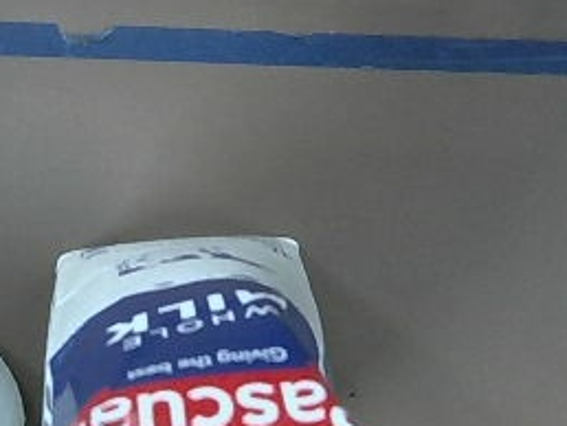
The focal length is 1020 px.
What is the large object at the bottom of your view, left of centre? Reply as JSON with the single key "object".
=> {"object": "carton of whole milk"}
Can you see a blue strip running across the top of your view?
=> Yes, there is one.
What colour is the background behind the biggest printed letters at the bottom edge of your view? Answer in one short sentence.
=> The background behind those letters is red.
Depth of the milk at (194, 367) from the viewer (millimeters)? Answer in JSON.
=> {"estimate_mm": 167}
